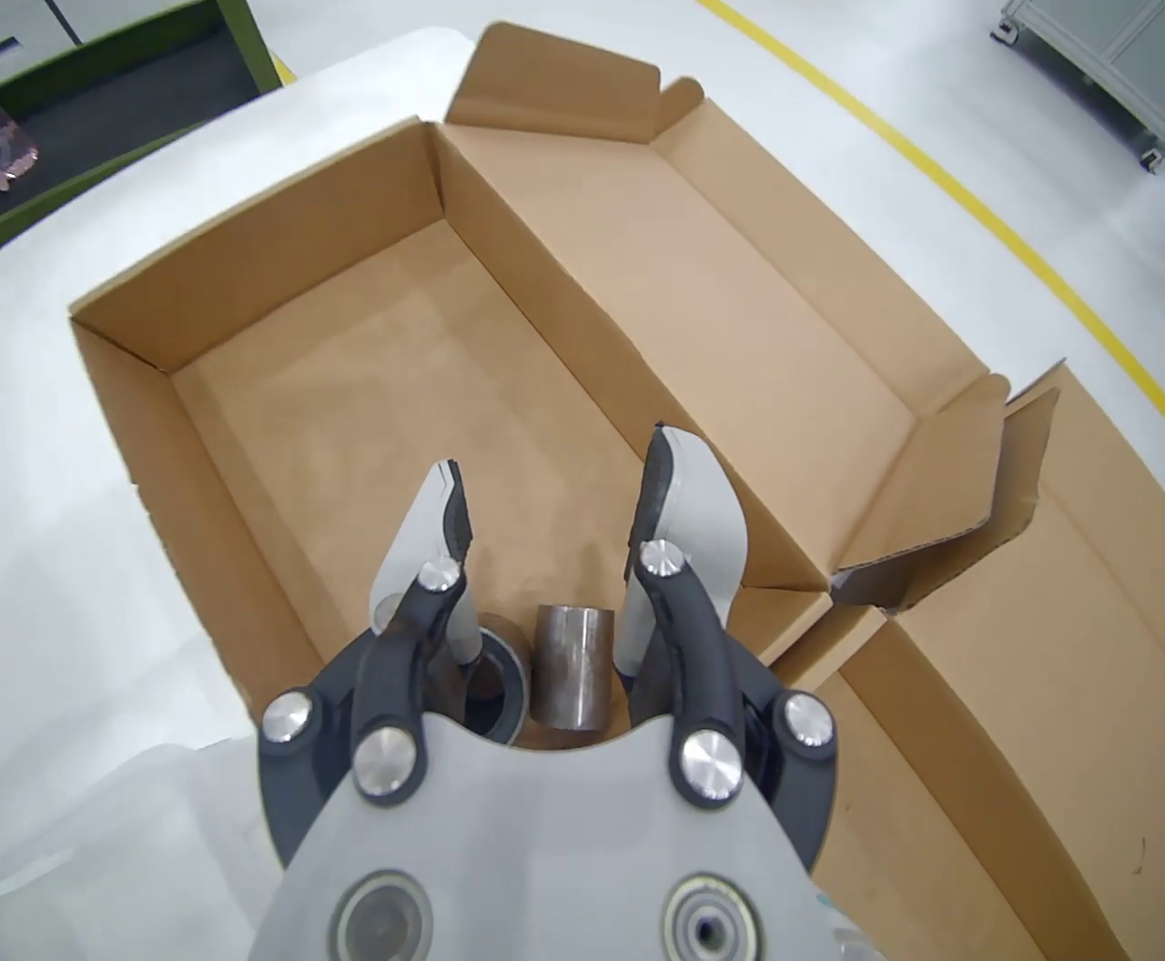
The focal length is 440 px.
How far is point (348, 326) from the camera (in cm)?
26.8
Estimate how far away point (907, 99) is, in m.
1.37
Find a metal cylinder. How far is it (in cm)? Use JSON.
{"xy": [572, 639], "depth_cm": 17.5}
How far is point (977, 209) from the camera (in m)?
1.24
